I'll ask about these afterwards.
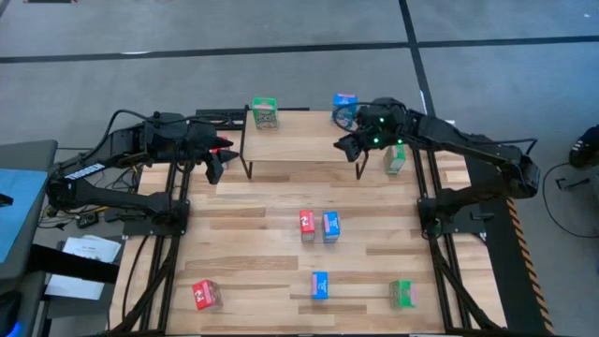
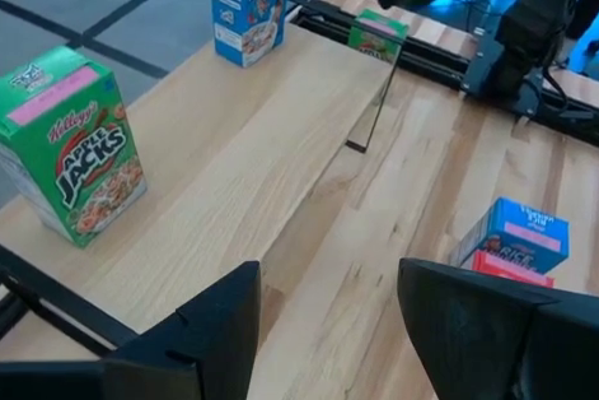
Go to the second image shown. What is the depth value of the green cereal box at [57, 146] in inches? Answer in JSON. {"value_in": 9.4}
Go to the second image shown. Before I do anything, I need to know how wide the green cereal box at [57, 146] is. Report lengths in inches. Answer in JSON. {"value_in": 3.3}
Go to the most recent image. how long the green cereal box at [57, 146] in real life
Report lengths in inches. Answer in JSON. {"value_in": 4.9}
